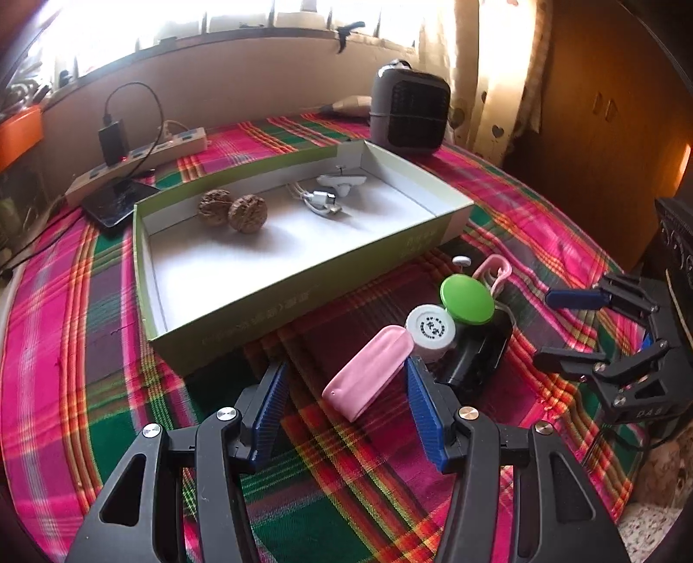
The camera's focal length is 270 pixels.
Prompt: check: width of the pink case near (x=359, y=382) < 3 cm? (Y/N)
Response: Y.

Prompt: What distance separates the pink clip near (x=497, y=268) from the camera?
Response: Around 17.9 cm.

Prompt: What's the camera depth reading for the shallow box near (x=212, y=290)?
Response: Around 15.3 cm.

Prompt: Can you tell how far the pink case near (x=359, y=382) is from the camera?
Response: Around 10.7 cm.

